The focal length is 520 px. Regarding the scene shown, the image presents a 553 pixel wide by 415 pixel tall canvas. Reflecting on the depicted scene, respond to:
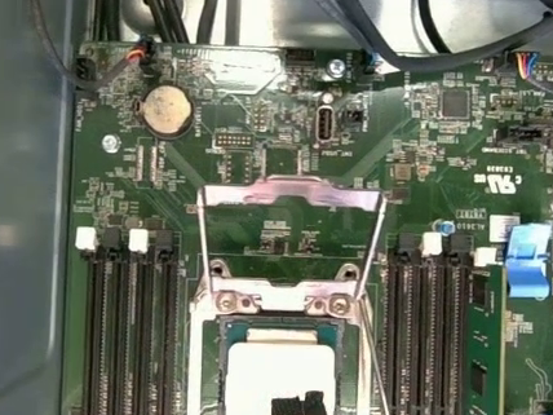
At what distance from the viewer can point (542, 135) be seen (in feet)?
0.70

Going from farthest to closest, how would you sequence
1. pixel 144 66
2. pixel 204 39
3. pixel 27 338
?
pixel 204 39
pixel 144 66
pixel 27 338

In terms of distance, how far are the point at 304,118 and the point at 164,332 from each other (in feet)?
0.35

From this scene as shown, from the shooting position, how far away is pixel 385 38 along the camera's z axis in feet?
0.77

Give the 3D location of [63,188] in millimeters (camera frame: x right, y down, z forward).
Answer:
(-88, -8, 210)

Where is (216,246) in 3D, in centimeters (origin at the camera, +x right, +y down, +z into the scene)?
(-2.5, 1.6, 21.5)

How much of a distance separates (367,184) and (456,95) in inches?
2.17

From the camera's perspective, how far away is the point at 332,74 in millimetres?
219

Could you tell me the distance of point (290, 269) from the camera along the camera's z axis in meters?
0.21

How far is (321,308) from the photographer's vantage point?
210 mm

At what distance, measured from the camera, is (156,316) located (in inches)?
8.30

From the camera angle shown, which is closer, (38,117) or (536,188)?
(38,117)

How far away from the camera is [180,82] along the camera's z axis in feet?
0.72

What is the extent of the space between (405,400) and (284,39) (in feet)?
0.54

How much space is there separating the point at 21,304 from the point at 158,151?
0.261ft

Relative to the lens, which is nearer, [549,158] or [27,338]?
[27,338]

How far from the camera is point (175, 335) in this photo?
210mm

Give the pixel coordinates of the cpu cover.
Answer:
(292,186)
